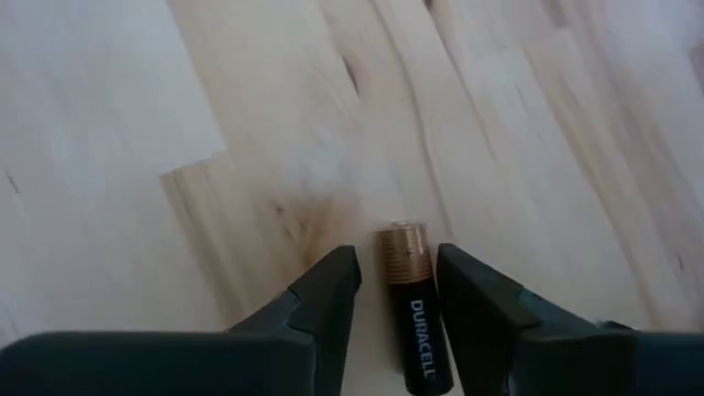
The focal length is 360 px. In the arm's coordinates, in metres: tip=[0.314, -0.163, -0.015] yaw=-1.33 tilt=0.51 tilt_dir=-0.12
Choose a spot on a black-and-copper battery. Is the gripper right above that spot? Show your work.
Black-and-copper battery: pixel (404, 253)
Spot straight below the gripper: (391, 260)
Offset right in the image ≈ -0.002 m
Offset up in the image ≈ 0.004 m
Image right, in the arm's axes = (cos(yaw), sin(yaw)) = (cos(-1.33), sin(-1.33)) = (0.238, -0.971)
Image up, in the arm's axes = (-sin(yaw), cos(yaw)) = (0.971, 0.238)
Move = offset right × image right + offset up × image up = -0.002 × (0.238, -0.971) + 0.004 × (0.971, 0.238) = (0.003, 0.003) m
Goal = tip + move = (0.314, -0.163) + (0.003, 0.003) = (0.317, -0.160) m
Distance to move = √(0.003² + 0.003²) = 0.004 m
Lined up (within 0.02 m)? 0.004 < 0.02, so yes
